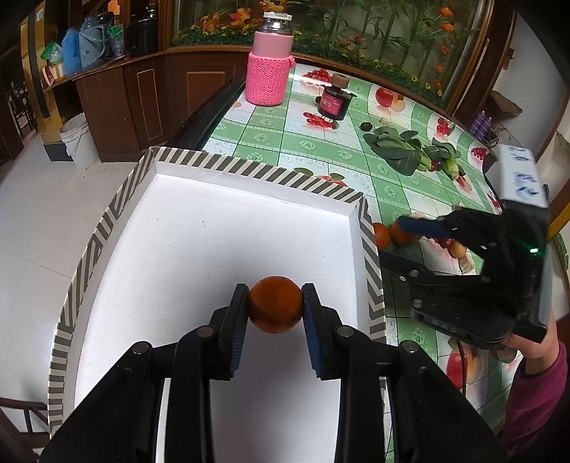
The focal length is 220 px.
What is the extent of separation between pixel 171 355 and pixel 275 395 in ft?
0.33

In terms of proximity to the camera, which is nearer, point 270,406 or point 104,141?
point 270,406

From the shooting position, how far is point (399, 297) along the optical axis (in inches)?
7.62

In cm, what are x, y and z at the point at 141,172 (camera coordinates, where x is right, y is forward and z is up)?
(-12.8, 17.7, 5.8)

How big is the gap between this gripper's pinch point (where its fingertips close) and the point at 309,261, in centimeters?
7.2

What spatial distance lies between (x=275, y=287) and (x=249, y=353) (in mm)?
69

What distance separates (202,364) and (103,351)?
0.404ft

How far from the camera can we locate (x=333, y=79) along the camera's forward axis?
1.057 feet

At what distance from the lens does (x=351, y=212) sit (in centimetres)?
22.8

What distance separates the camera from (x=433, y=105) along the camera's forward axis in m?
0.95

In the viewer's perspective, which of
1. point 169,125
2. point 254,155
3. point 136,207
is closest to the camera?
point 136,207

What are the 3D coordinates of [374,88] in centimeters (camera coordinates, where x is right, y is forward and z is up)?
(25.4, 42.8, 36.9)

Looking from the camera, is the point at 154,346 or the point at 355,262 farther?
the point at 355,262

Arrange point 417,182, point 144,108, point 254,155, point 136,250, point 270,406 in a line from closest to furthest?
1. point 270,406
2. point 136,250
3. point 254,155
4. point 417,182
5. point 144,108

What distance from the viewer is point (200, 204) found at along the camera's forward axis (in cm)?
20.2

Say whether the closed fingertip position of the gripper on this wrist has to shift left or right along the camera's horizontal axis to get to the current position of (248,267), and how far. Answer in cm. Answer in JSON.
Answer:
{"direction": "left", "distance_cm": 2.1}

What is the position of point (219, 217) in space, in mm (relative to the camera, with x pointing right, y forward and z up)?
(-51, 200, 15)

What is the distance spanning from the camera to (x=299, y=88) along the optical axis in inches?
17.49

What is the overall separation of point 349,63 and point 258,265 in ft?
4.23

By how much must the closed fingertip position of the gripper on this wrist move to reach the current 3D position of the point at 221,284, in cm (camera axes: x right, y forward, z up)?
(-4.1, 3.6, -0.5)

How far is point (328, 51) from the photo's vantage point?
0.87 meters

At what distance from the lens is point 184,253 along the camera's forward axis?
0.17 m

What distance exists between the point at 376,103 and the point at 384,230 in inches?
17.19

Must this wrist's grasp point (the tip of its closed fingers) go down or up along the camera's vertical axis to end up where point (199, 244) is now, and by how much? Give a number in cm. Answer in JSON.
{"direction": "up", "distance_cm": 2.5}

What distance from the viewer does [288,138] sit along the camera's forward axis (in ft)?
1.02

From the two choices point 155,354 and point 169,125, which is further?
point 169,125

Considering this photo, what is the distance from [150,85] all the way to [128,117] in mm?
237
